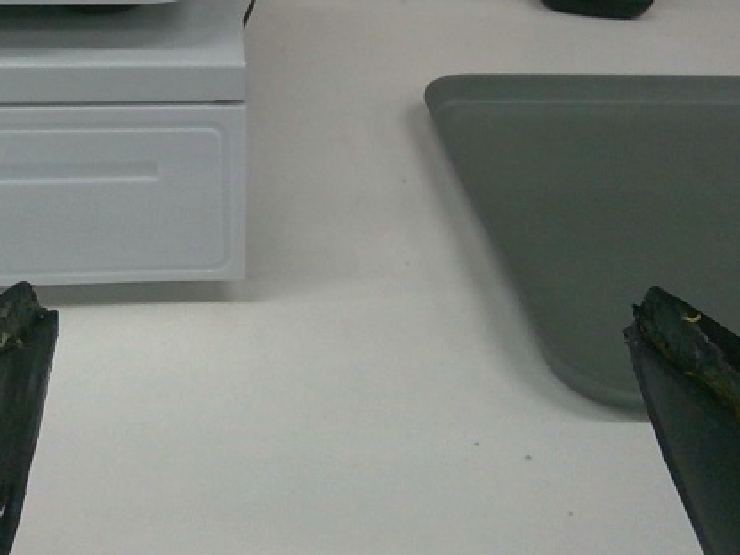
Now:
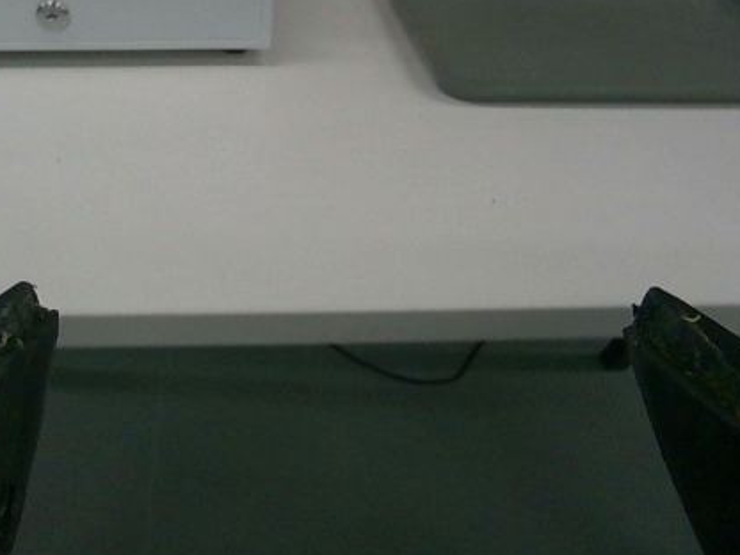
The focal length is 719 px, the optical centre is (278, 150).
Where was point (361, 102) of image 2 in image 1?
[412, 420]
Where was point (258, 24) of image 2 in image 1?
[222, 243]
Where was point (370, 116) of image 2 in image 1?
[432, 469]
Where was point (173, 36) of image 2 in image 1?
[69, 267]
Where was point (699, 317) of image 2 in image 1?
on the gripper
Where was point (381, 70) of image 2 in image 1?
[438, 310]
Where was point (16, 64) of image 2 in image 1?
out of view
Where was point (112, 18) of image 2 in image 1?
out of view
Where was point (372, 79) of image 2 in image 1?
[425, 337]
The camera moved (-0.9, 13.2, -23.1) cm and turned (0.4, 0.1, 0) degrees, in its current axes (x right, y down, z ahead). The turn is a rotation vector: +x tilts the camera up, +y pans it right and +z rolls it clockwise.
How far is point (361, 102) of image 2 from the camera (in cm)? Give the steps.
Same point in image 1: (412, 420)
Lens distortion: small
With the camera's turn undone = (412, 420) rotated by (-0.4, -0.1, 0) degrees = (411, 426)
Parallax in y = 426 - 102 = 324 px
Pixels from centre = 426 - 150 = 276 px
Depth = (focal length × move down - pixels from centre × move ahead) / parallax = (719 × 13.2 - 276 × (-23.1)) / 324 = (9490.8 - (-6375.6)) / 324 = 15866.4 / 324 = 49.0 cm
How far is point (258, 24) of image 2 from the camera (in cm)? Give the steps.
Same point in image 1: (222, 243)
Lens distortion: small
With the camera's turn undone = (222, 243) rotated by (-0.4, -0.1, 0) degrees = (221, 248)
Parallax in y = 248 - 24 = 224 px
Pixels from centre = 248 - 150 = 98 px
Depth = (focal length × move down - pixels from centre × move ahead) / parallax = (719 × 13.2 - 98 × (-23.1)) / 224 = (9490.8 - (-2263.8)) / 224 = 11754.6 / 224 = 52.5 cm
